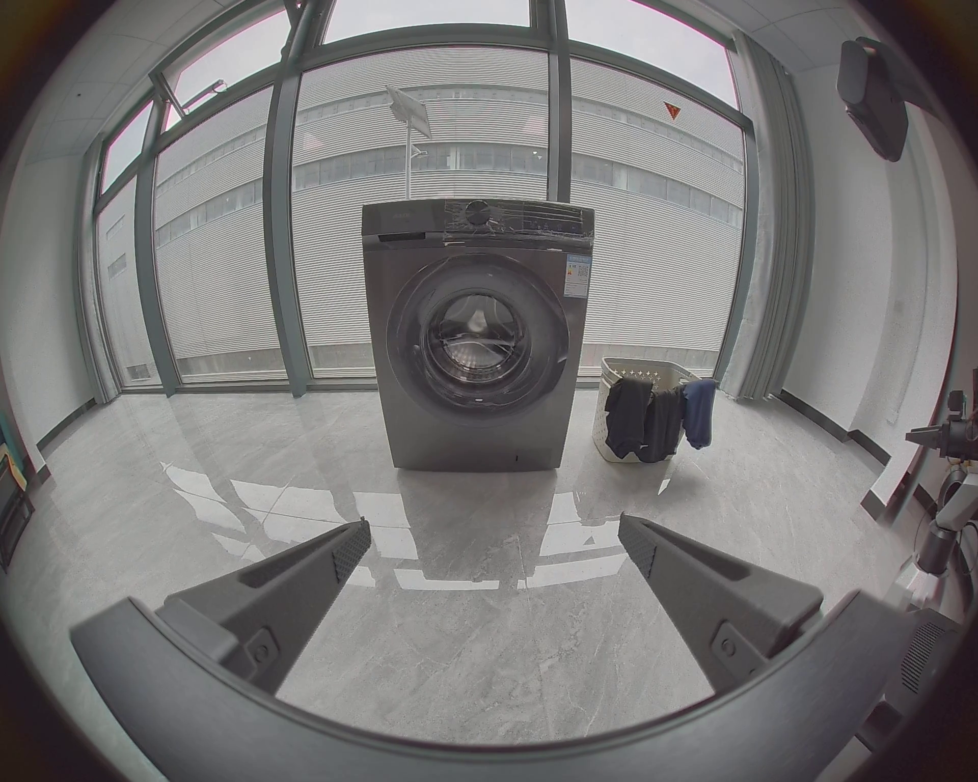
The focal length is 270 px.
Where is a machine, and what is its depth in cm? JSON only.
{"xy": [477, 289], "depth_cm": 63.1}
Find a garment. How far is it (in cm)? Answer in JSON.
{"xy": [663, 416], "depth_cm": 78.9}
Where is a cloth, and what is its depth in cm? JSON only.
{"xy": [698, 419], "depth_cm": 78.1}
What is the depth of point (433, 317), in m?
0.666
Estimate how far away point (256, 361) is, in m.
1.411
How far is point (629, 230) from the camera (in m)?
1.253
